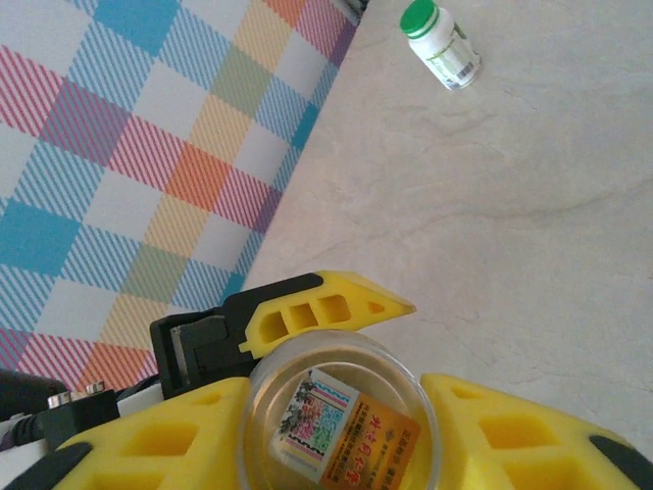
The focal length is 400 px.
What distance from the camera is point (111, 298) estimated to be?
0.62m

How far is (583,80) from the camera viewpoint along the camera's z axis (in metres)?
0.38

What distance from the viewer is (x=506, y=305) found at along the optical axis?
362 millimetres

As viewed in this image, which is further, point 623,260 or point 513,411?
point 623,260

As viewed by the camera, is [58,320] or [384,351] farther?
[58,320]

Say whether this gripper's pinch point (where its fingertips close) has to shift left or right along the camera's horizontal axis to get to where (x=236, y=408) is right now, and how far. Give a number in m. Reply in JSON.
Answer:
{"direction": "left", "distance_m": 0.018}

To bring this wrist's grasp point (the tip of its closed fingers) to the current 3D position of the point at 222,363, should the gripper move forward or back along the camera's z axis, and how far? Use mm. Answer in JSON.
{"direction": "forward", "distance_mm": 53}

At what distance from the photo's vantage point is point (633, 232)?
311 mm

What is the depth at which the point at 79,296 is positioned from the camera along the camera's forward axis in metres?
0.60

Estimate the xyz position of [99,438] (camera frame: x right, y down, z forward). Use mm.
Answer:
(-36, 31, 64)

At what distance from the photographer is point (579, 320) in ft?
1.04

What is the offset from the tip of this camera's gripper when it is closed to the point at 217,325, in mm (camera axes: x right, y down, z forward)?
(-40, -6, 56)

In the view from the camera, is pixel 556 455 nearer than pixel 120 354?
Yes

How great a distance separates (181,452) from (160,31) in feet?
2.11

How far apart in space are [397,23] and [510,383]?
53.4 centimetres

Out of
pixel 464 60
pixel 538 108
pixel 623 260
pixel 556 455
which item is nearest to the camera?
pixel 556 455

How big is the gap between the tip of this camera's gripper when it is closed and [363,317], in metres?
0.06

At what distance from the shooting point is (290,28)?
68.9 cm

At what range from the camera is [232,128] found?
67.2 centimetres

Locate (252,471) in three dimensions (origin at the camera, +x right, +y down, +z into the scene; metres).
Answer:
(-0.014, 0.045, 0.080)

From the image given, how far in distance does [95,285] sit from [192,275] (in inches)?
5.91

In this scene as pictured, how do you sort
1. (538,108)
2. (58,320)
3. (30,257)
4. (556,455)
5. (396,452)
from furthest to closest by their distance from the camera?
(58,320)
(30,257)
(538,108)
(396,452)
(556,455)

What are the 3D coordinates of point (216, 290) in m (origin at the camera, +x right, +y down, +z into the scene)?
(-0.192, 0.080, 0.733)

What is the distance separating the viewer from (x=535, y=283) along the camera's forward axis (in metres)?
0.35

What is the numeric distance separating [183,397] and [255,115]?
670mm

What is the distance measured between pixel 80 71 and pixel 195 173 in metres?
0.20

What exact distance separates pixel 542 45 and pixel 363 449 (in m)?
0.48
